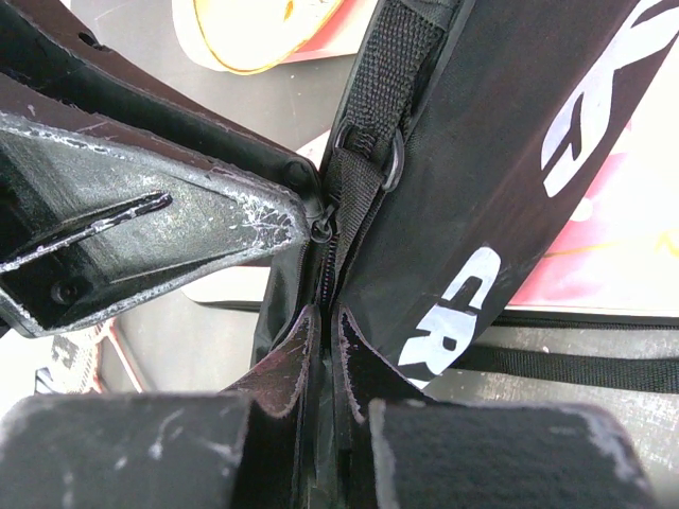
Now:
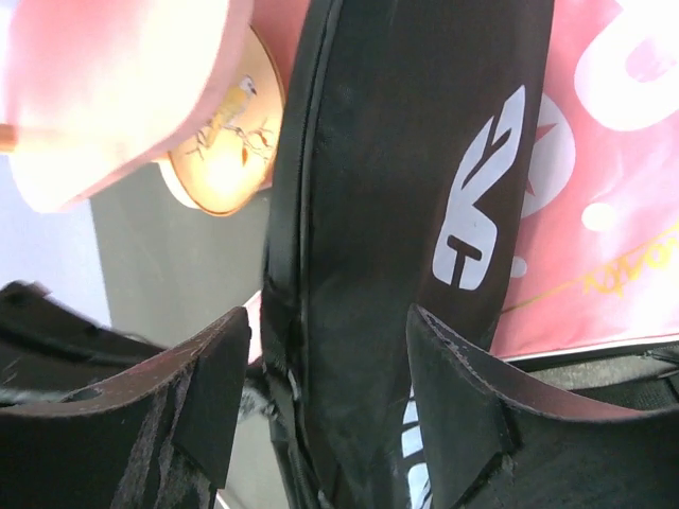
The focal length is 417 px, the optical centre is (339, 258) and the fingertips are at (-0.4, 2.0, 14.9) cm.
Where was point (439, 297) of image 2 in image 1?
[523, 184]
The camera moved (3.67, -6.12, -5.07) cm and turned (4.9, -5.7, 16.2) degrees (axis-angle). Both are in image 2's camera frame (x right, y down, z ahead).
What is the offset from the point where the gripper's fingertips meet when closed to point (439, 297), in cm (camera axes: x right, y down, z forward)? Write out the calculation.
Same point in image 1: (523, 184)
Lens distortion: small
Corrected for the turn = (523, 184) rotated by (-4.9, 5.7, -16.2) degrees = (546, 162)
Disparity in y = 162 - 297 = -135 px
Pixels from centre = 162 - 258 = -96 px
Depth = (focal length * move down - pixels from centre * move ahead) / disparity = (417 * (-6.12) - (-96) * (-5.07)) / (-135) = (-2552.04 - 486.72) / (-135) = -3038.76 / (-135) = 22.5 cm
Right of the camera = (x - centre x) * depth / focal length = (439 - 339) * 22.5 / 417 = 5.4 cm
Down from the camera = (y - centre y) * depth / focal length = (297 - 258) * 22.5 / 417 = 2.1 cm
From the fingertips = (right, down, depth) - fingertips = (5.4, 2.1, 22.5) - (-0.4, 2.0, 14.9) = (5.8, 0.1, 7.6) cm
Would closing now pinch that exact spot? no
